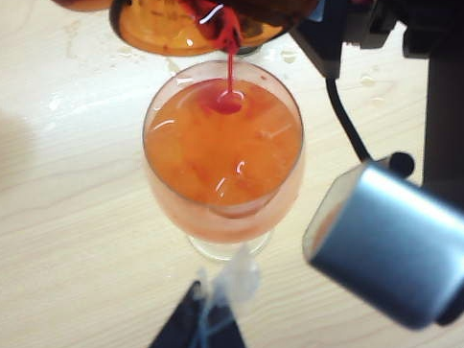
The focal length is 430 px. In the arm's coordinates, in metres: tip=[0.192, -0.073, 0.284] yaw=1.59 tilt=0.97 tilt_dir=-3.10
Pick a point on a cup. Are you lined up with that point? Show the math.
Cup: pixel (225, 172)
Going straight down, the gripper lands at: (243, 330)
Offset right in the picture ≈ -0.003 m
Offset up in the picture ≈ 0.056 m
Picture right, in the arm's axes = (cos(yaw), sin(yaw)) = (cos(1.59), sin(1.59)) = (-0.019, 1.000)
Picture up, in the arm's axes = (-sin(yaw), cos(yaw)) = (-1.000, -0.019)
Move = offset right * picture right + offset up * picture up = -0.003 * (-0.019, 1.000) + 0.056 * (-1.000, -0.019) = (-0.056, -0.004) m
Goal = tip + move = (0.192, -0.073) + (-0.056, -0.004) = (0.136, -0.077) m
Distance to move = sqrt((-0.056)^2 + (-0.004)^2) = 0.056 m
Lined up (within 0.02 m)? 0.056 >= 0.02, so no
